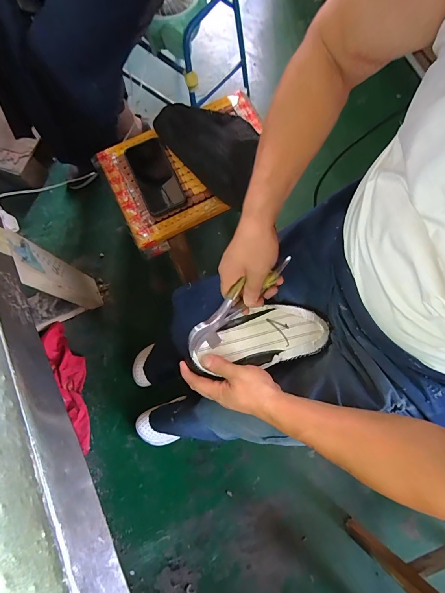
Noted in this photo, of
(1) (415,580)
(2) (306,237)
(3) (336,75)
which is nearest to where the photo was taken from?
(3) (336,75)

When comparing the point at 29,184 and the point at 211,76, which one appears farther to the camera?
the point at 211,76

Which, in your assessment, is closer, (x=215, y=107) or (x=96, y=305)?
(x=215, y=107)

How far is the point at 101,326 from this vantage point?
41.44 inches

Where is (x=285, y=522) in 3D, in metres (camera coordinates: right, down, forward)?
(0.188, 0.674, 0.898)

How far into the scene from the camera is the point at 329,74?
34.9cm

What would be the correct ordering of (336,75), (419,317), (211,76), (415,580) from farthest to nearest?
(211,76), (415,580), (336,75), (419,317)

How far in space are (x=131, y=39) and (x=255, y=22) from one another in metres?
0.975

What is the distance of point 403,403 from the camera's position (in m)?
0.400

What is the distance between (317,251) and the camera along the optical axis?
0.480 m

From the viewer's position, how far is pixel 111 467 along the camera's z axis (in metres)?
0.960

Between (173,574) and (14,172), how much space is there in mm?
1432

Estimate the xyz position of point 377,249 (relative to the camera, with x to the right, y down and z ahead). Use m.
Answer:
(0.173, -0.051, 0.337)

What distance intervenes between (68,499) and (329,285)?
0.424 m

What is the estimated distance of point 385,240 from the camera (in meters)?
0.325

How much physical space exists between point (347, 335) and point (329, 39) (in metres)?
0.363

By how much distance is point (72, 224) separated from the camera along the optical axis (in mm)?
1192

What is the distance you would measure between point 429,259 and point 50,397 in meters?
0.425

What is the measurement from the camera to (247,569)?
869 millimetres

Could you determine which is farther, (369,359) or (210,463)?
(210,463)

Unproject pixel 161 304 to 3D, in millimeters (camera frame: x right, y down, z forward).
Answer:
(-206, 31, 1085)

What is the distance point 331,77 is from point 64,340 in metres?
1.019

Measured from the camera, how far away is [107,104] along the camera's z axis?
87.2cm
